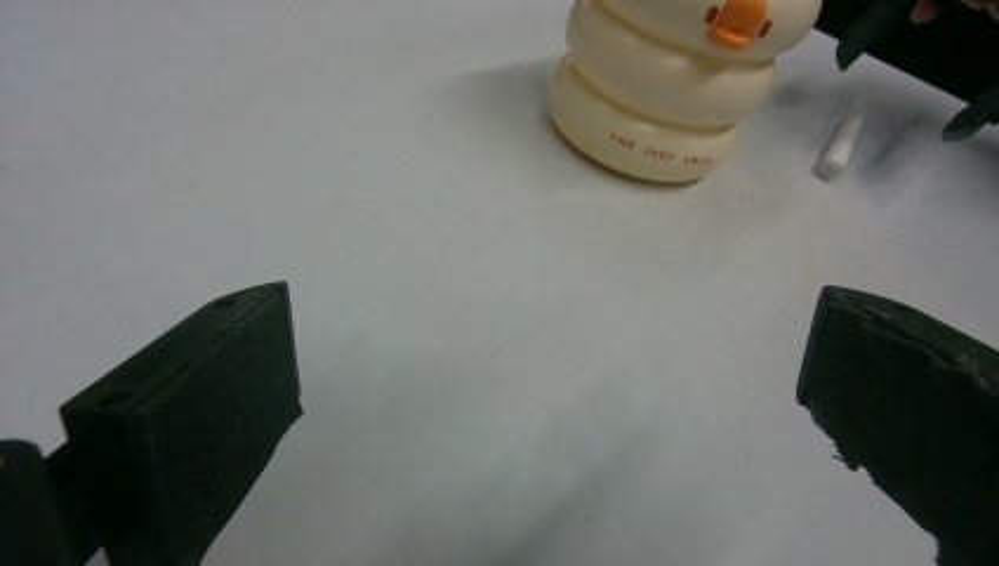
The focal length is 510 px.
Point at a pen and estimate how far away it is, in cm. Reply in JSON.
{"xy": [844, 145], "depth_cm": 31.6}
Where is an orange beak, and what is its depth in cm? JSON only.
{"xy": [736, 22], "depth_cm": 19.0}
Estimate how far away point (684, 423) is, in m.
0.17
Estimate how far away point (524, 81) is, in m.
0.30
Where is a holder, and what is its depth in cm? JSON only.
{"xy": [672, 81], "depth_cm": 21.2}
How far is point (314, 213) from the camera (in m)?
0.20
